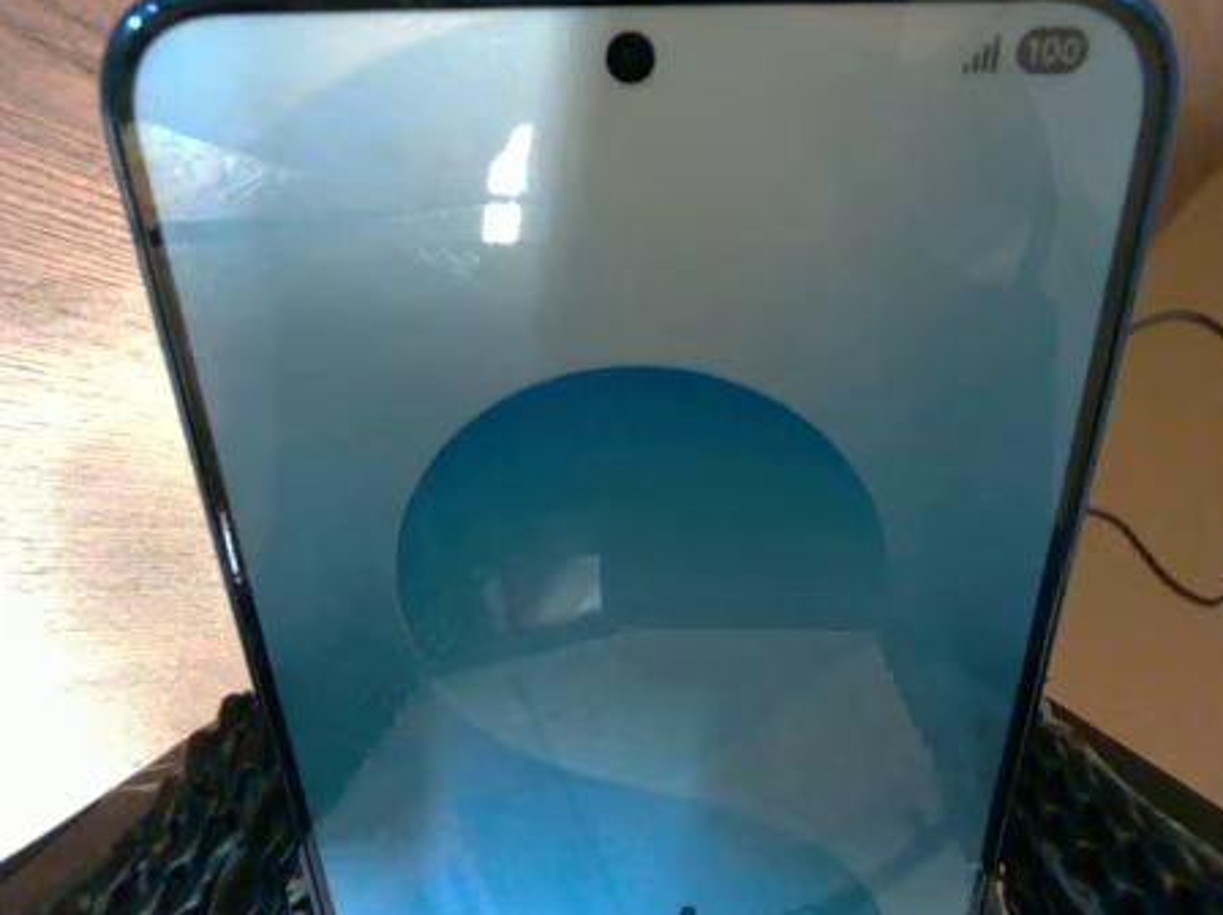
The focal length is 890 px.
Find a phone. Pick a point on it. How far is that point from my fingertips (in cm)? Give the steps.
Where the fingertips would meet: at (646, 748), depth ≈ 9.5 cm
Phone: at (638, 257), depth ≈ 6.9 cm
Forward = object depth - fingertip depth = 6.9 - 9.5 = -2.6 cm
Right of the fingertips ≈ 0.0 cm
Down from the fingertips ≈ -4.8 cm
Straight-line distance = sqrt(forward^2 + right^2 + down^2) = sqrt((-2.6)^2 + 0.0^2 + (-4.8)^2) = 5.5 cm
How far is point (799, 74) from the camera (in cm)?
6.3
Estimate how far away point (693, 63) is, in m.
0.063
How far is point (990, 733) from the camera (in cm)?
8.9
